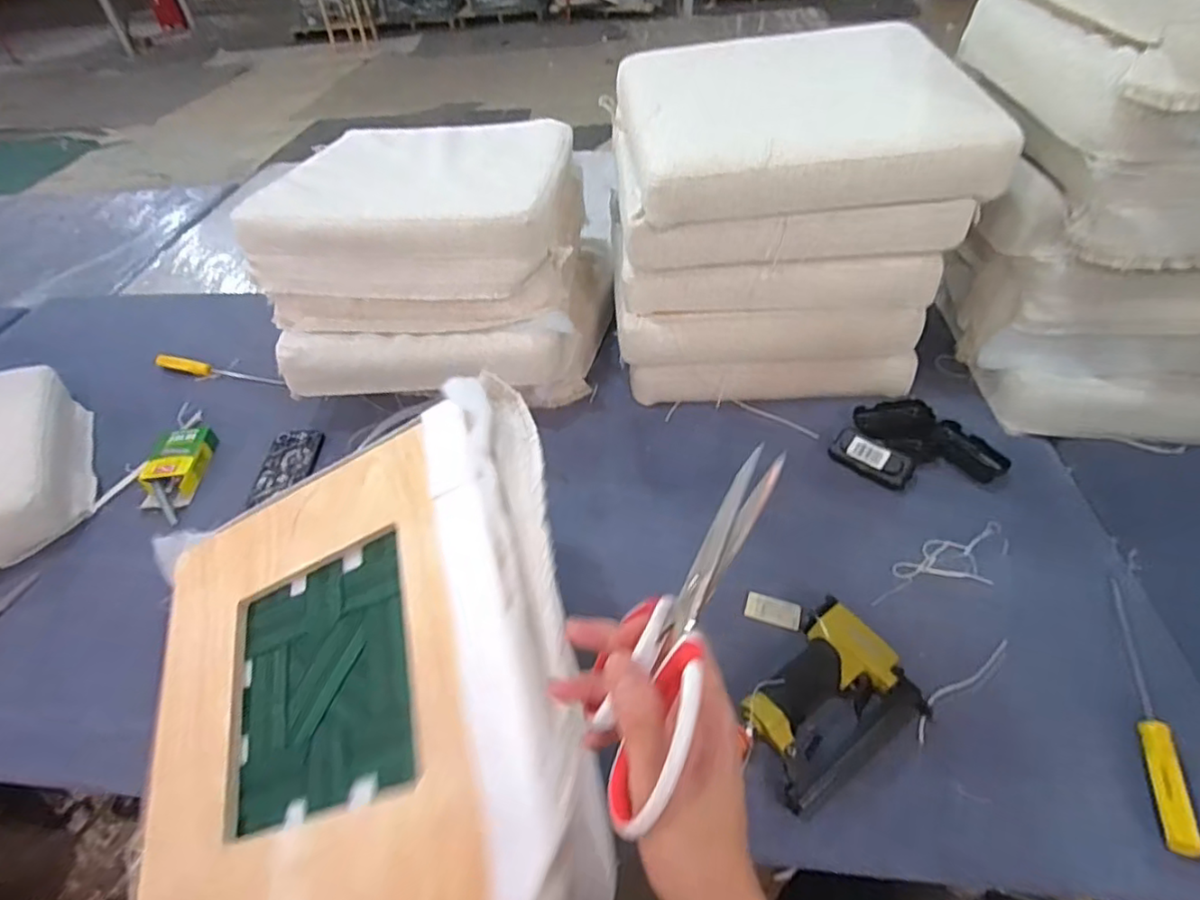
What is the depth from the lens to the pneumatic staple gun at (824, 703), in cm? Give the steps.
Edge pixels: (749, 593), (859, 771)
Physical size across the line of sight ≈ 21.9 cm
Apparent size = √((859 - 749)² + (771 - 593)²) = 209 px
Focal length ≈ 610 px
Depth = focal length × physical size / apparent size = 610 × 21.9 / 209 = 63.9 cm
